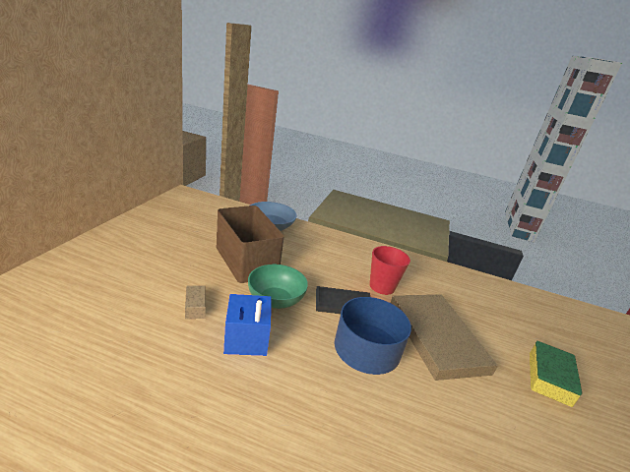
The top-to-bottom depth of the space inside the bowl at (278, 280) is 3.9 cm.
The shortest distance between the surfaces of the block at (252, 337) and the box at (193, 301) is 4.2 cm.
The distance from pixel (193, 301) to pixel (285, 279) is 19.2 cm.
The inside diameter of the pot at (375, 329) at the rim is 11.5 cm.
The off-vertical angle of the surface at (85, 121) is 0°.
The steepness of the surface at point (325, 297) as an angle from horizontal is 0°.
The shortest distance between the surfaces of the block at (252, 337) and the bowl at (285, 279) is 2.1 cm.
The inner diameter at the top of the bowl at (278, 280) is 10.9 cm.
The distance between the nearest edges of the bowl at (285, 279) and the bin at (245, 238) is 1.2 cm.
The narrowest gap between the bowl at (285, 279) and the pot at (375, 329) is 8.4 cm.
